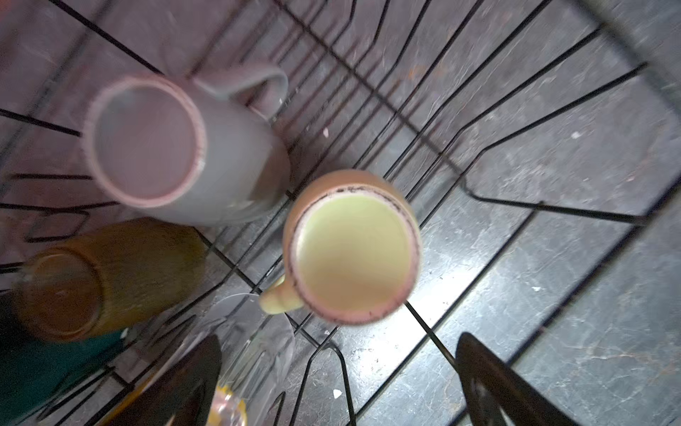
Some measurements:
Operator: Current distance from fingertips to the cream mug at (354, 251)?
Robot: About 3.6 centimeters
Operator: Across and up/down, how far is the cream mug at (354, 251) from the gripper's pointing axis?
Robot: Right: 0.7 centimeters / up: 2.8 centimeters
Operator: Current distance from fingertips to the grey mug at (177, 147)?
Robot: About 10.4 centimeters
